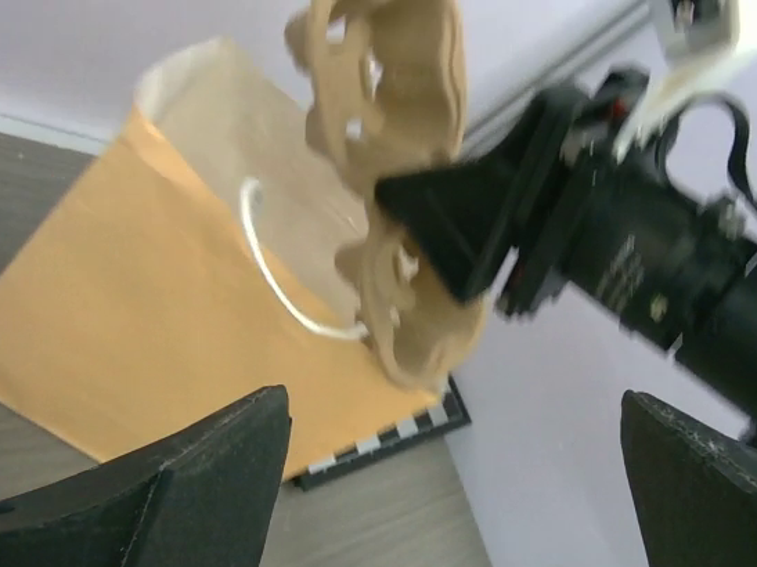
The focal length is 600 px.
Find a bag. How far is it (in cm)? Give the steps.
Pixel: (125, 318)
Edge pixels: (68, 192), (389, 426)
Size in pixels = sqrt((389 - 68)^2 + (426 - 192)^2) = 397 px
True size: about 21.2 cm
Distance from the camera = focal length * true size / size in pixels = 600 * 21.2 / 397 = 32.0 cm
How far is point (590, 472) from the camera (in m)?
0.730
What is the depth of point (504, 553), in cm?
77.2
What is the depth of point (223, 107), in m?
0.325
